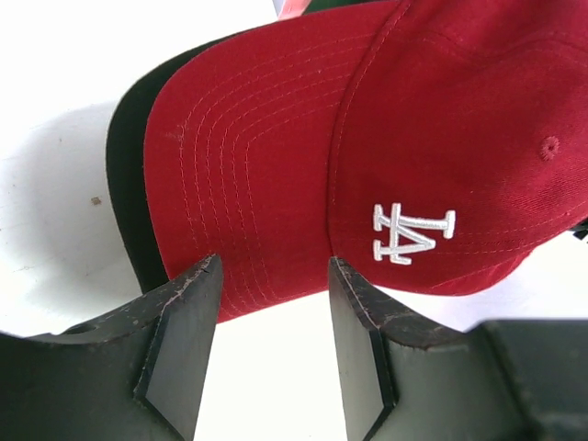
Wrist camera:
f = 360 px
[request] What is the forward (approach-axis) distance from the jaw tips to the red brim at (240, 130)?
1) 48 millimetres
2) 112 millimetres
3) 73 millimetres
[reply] 1
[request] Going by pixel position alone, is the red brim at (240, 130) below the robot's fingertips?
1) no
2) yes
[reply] 1
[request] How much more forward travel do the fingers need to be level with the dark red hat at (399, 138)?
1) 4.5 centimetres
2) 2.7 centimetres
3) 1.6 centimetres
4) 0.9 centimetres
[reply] 1
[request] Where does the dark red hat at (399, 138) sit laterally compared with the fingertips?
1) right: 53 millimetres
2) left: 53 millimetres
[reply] 1
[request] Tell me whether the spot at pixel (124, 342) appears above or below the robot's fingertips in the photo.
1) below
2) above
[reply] 1
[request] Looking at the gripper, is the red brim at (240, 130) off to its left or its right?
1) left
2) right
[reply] 1
